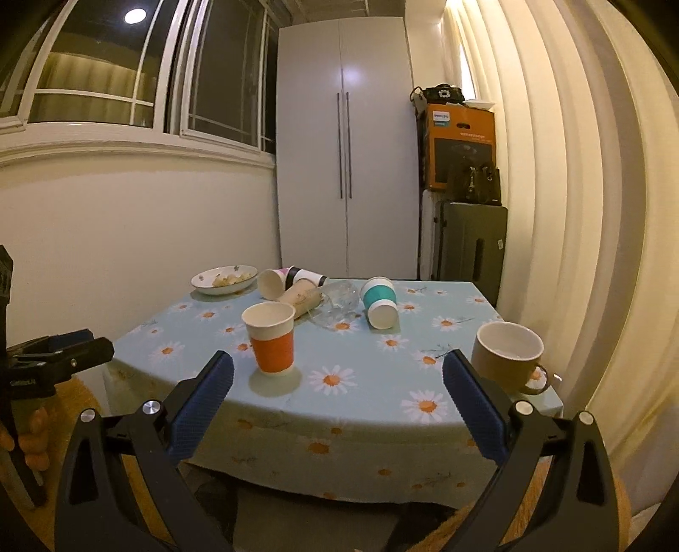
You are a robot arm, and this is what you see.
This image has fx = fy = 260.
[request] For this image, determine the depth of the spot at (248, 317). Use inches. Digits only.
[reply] 13.5
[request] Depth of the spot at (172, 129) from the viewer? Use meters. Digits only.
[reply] 0.786
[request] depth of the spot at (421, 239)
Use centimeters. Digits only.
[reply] 174.8
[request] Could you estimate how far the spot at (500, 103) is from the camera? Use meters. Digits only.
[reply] 1.001
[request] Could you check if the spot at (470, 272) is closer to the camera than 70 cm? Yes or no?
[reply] no
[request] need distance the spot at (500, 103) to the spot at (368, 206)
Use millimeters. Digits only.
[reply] 1150
